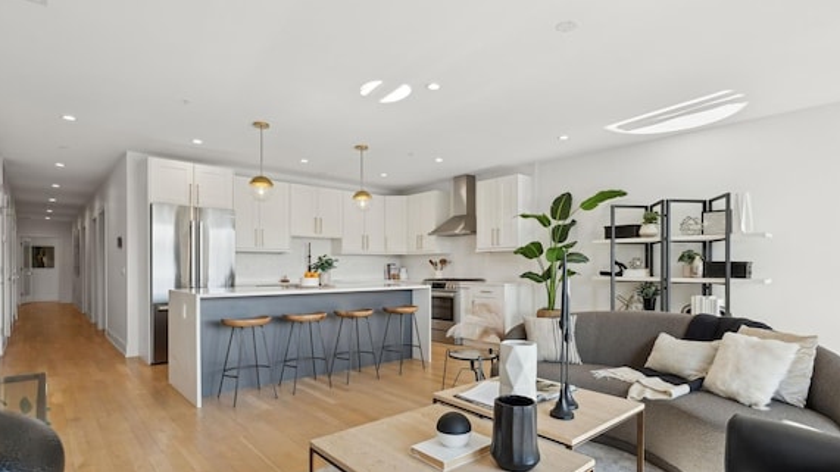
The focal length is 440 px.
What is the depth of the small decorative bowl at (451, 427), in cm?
146.8
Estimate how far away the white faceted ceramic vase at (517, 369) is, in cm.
184.8
